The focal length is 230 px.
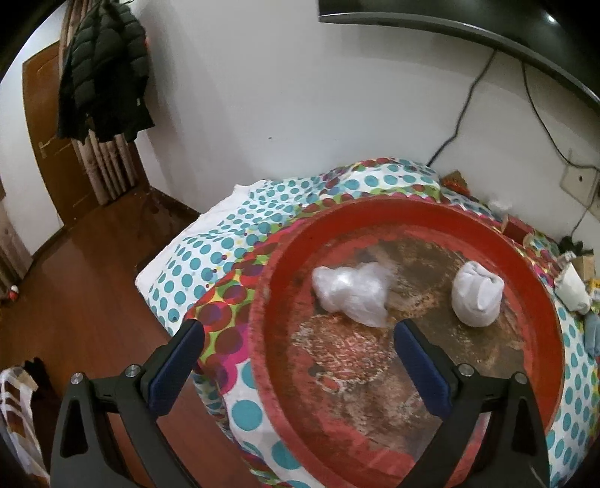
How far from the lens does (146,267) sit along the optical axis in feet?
1.456

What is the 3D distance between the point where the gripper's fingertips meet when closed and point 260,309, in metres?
0.038

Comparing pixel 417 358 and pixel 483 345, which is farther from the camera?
pixel 483 345

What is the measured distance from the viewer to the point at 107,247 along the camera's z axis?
1310 mm

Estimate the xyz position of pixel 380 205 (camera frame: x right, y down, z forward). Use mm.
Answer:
(102, -61, 272)

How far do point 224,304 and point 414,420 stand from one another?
0.193m

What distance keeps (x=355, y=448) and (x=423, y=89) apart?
52.1cm

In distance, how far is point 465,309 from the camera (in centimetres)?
15.8

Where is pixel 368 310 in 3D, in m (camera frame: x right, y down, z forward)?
(0.052, 0.042, 0.166)

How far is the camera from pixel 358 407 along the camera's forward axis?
136 mm

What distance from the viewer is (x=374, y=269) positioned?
17.4cm

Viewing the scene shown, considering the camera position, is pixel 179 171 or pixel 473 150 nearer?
pixel 473 150

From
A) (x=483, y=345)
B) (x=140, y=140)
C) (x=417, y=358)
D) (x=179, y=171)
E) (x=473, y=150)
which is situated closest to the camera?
(x=417, y=358)

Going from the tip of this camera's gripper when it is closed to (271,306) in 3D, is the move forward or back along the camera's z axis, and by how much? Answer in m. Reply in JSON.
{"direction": "forward", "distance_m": 0.051}

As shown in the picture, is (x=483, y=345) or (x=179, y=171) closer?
(x=483, y=345)

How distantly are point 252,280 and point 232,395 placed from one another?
0.375 feet

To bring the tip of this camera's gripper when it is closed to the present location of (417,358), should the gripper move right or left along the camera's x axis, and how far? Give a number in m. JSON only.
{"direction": "right", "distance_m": 0.049}

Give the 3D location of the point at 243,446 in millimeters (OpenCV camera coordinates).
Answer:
(-44, 150, 131)

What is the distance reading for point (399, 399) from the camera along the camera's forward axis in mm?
137

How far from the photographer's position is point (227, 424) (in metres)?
0.314

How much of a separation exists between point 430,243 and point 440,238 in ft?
0.075

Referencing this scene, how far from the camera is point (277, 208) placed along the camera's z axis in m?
0.574

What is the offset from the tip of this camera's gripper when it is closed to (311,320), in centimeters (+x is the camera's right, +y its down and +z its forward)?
(1.1, 2.1, 6.3)

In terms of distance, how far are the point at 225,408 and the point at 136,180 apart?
2.644 metres

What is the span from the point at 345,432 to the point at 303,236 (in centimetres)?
17.7

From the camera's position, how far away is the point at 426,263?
237mm

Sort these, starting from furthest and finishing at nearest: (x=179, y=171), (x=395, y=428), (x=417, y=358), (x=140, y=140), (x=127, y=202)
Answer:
(x=127, y=202) → (x=140, y=140) → (x=179, y=171) → (x=395, y=428) → (x=417, y=358)
